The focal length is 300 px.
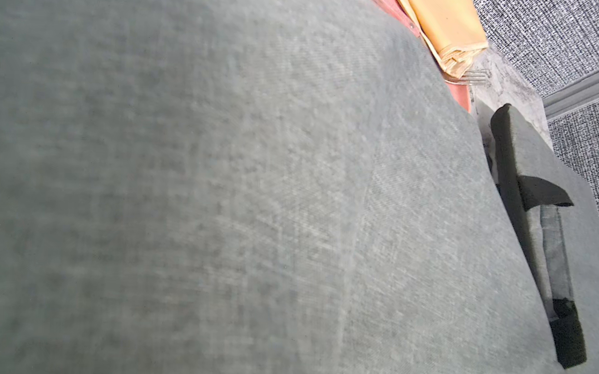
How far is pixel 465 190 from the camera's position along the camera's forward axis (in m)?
0.20

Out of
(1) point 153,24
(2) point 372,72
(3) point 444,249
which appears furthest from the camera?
(3) point 444,249

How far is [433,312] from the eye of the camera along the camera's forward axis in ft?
0.45

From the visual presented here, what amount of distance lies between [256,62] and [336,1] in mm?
66

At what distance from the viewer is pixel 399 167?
156mm

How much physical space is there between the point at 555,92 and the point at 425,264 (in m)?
0.74

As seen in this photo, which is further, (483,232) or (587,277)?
(587,277)

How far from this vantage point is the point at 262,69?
0.309 feet

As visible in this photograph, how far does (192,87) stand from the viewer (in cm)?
7.9

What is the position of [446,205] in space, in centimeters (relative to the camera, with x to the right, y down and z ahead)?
(8.1, 1.1, 17.8)

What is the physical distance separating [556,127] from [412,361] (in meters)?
0.77

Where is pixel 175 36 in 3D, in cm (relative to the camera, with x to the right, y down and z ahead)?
(-3.3, -3.7, 8.2)

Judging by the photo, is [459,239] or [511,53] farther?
[511,53]

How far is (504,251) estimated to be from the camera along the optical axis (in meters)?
0.21

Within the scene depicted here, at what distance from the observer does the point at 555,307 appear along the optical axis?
28.8 centimetres

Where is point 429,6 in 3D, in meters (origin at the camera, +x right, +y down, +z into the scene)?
(0.143, -0.186, 0.373)

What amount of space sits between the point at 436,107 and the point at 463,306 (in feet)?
0.37

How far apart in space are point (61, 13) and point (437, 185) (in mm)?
174

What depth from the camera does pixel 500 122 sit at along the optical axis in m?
0.37

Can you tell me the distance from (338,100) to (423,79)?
11.2 centimetres

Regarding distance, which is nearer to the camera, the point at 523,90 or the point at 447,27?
the point at 447,27

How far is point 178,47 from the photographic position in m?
0.08

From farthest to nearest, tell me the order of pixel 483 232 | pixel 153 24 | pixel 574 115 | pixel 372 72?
pixel 574 115 → pixel 483 232 → pixel 372 72 → pixel 153 24
